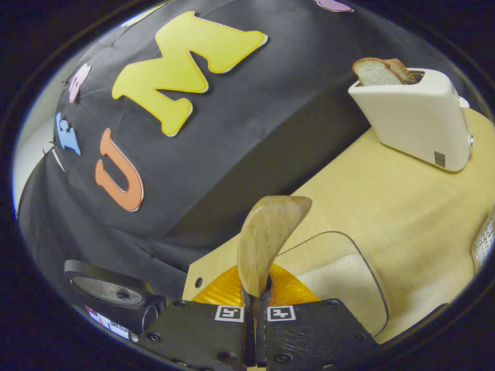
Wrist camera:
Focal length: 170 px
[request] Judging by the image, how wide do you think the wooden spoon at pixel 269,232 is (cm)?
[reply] Side to side, the width of the wooden spoon at pixel 269,232 is about 2.5cm.
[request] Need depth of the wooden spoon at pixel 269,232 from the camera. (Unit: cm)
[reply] The wooden spoon at pixel 269,232 lies at roughly 8.7cm from the camera.
